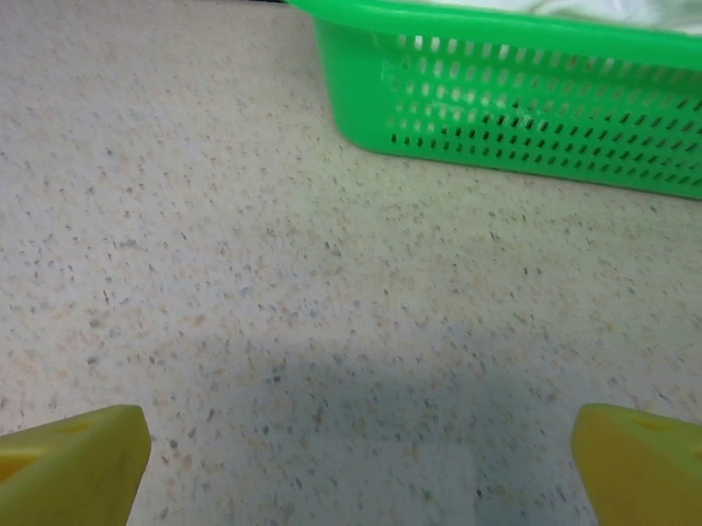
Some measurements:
What depth would a depth sensor at the camera report for the spot at pixel x=239, y=239 in metres?

0.213 meters

The basket near x=527, y=99 from the spot at pixel x=544, y=197, distance in metres?

0.067 meters

